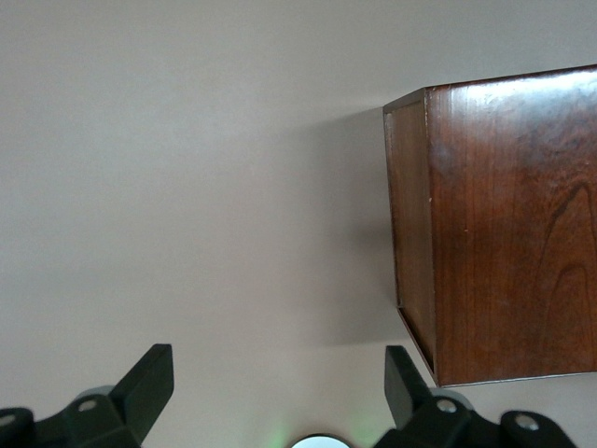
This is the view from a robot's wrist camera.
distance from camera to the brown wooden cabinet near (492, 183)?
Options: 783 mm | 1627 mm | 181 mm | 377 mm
377 mm
